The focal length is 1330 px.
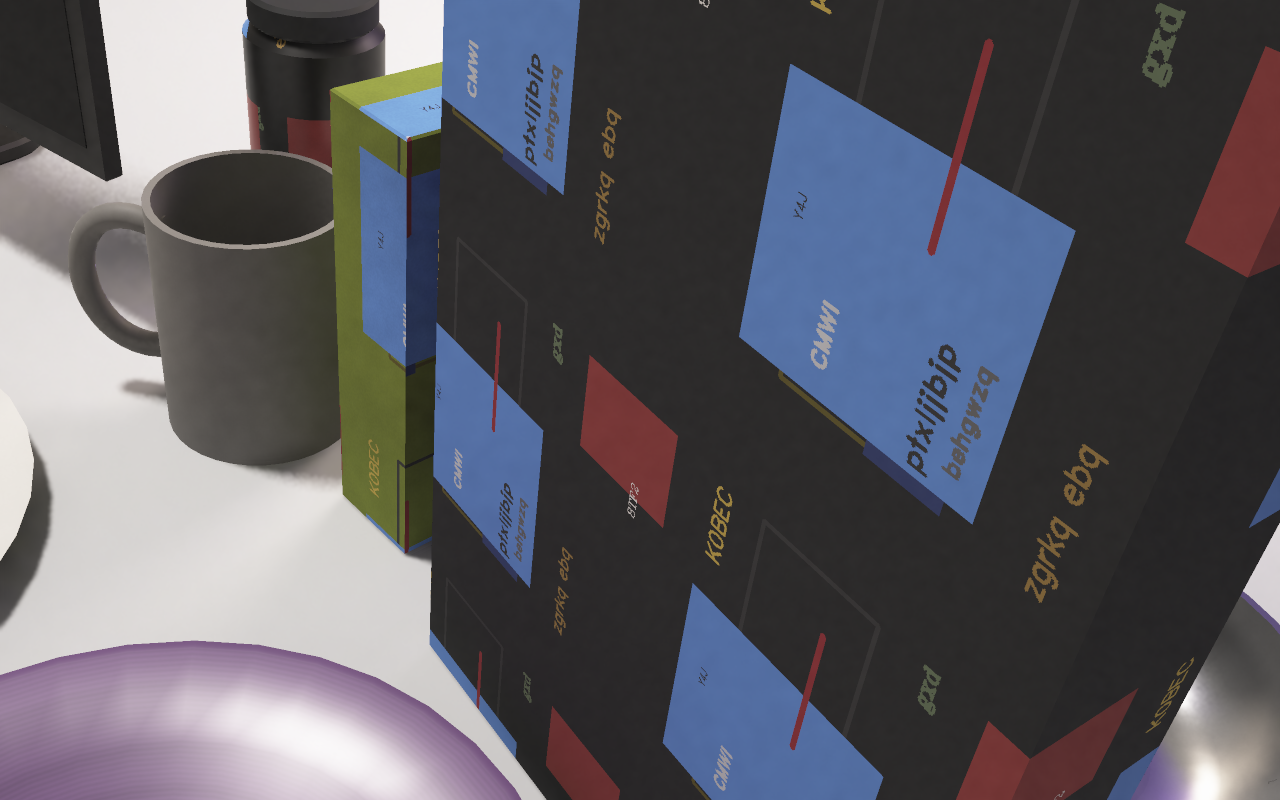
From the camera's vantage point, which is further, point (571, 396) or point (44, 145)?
point (44, 145)

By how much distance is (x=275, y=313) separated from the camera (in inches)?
18.75

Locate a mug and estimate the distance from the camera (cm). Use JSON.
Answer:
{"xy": [233, 300], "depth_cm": 46.9}

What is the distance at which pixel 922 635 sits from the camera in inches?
9.50

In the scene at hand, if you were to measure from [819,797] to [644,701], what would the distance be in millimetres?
65

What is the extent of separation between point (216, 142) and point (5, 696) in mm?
399

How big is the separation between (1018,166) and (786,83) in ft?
0.165

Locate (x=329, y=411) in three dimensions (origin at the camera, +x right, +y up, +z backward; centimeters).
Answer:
(-12.1, -0.4, -51.9)

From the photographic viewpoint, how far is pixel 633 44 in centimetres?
26.1

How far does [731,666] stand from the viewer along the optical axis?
298 millimetres

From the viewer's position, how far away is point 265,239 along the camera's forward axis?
536 mm

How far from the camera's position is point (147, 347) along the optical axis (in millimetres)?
527

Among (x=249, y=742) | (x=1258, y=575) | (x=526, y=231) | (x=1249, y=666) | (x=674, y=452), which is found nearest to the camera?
(x=674, y=452)

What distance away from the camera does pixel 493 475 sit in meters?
0.371

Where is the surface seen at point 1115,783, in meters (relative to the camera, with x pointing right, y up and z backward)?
(0.098, -0.079, -0.273)

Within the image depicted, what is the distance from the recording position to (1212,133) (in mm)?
168

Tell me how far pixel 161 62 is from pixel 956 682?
0.697 meters

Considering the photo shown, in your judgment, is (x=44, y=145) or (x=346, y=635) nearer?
(x=346, y=635)
